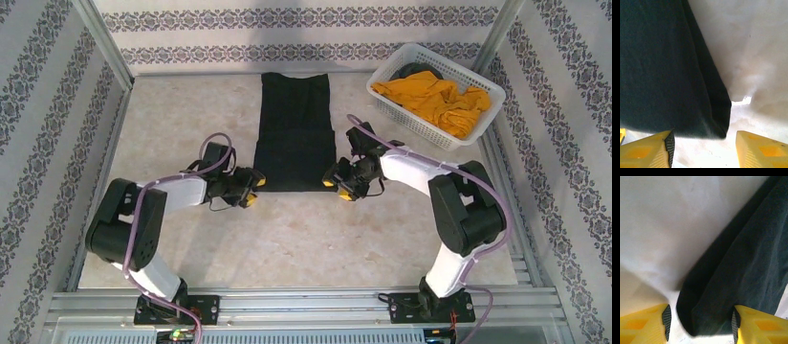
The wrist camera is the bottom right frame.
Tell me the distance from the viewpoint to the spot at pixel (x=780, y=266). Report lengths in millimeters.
159 millimeters
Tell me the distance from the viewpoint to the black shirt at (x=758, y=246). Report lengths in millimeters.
96 millimeters
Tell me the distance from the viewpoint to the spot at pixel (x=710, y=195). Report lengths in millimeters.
71 millimeters
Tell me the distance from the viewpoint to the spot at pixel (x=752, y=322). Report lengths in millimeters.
68 millimeters
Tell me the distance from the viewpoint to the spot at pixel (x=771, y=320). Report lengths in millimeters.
70 millimeters
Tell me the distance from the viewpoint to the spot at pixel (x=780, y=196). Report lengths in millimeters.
94 millimeters
